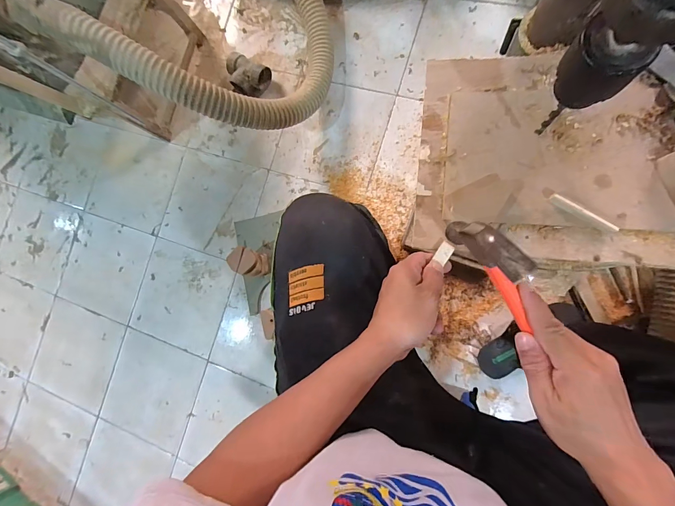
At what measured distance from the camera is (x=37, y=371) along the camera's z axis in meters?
1.102

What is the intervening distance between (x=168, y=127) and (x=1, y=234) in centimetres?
71.5

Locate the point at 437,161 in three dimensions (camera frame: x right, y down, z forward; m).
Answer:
(0.127, -0.116, 0.417)

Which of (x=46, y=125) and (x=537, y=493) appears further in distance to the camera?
(x=46, y=125)

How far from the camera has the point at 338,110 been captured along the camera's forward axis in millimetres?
956

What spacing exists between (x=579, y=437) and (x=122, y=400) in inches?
47.32

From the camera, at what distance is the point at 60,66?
74.9 cm

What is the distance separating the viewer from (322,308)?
0.397 metres

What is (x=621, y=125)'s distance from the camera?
0.375 meters

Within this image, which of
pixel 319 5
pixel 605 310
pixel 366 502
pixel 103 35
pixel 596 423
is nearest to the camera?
pixel 366 502

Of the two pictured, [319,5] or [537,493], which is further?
[319,5]

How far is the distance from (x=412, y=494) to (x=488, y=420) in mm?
190

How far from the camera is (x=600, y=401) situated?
10.42 inches

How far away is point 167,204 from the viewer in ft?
3.411

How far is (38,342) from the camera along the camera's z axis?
3.615 feet

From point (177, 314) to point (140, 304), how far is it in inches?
5.08

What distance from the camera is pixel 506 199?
1.268ft

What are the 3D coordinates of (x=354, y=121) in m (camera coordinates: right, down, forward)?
(0.050, -0.378, 0.946)

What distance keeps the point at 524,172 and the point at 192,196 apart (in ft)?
3.010

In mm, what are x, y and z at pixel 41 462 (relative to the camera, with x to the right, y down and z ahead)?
(-980, 694, 1100)

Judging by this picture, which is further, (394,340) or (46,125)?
(46,125)

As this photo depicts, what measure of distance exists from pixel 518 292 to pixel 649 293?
28.13 inches

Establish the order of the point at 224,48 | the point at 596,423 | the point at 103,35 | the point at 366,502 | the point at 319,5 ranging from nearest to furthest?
the point at 366,502 < the point at 596,423 < the point at 103,35 < the point at 319,5 < the point at 224,48
